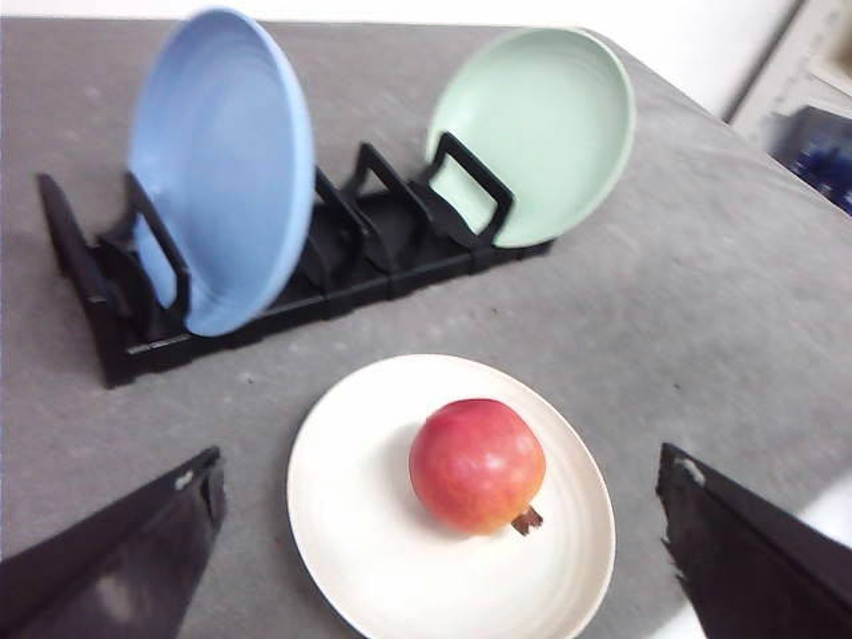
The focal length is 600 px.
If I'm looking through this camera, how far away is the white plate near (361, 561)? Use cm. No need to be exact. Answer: I'd say 35 cm.
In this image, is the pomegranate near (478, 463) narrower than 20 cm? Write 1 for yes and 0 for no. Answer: 1
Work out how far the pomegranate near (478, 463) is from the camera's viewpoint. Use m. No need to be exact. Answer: I'd say 0.34 m.
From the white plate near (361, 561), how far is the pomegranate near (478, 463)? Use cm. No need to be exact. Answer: Around 9 cm.
